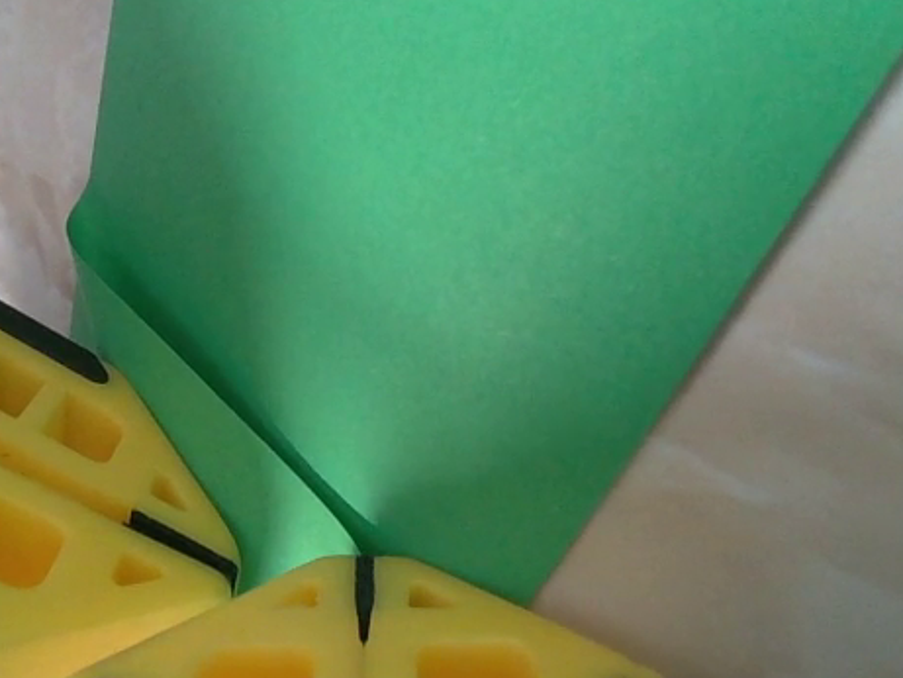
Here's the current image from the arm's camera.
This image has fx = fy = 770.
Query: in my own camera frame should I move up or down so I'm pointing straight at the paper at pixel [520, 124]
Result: up
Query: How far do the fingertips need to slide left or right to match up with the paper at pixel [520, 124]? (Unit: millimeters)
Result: right by 14
